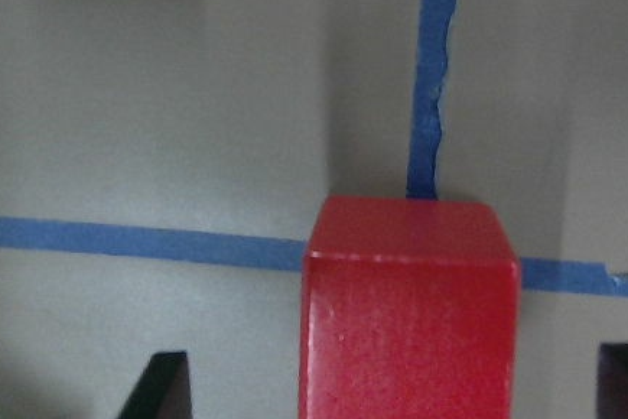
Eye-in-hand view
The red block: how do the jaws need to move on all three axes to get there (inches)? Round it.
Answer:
right: 0 in, up: 1 in and back: 0 in
